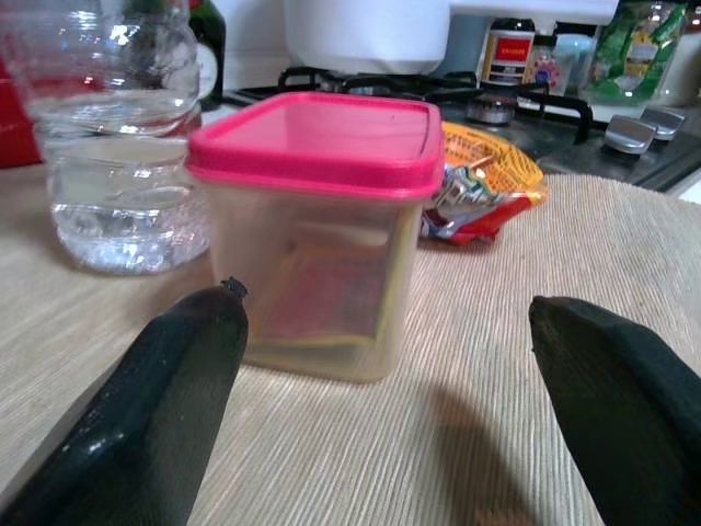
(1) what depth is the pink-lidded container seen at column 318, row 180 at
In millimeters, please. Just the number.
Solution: 105
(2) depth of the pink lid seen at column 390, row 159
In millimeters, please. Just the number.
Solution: 102
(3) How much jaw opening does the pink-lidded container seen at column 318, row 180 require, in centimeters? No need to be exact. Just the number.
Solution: 5
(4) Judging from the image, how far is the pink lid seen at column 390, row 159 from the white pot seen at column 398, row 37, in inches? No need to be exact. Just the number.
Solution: 16
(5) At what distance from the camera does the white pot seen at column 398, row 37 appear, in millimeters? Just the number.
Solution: 450
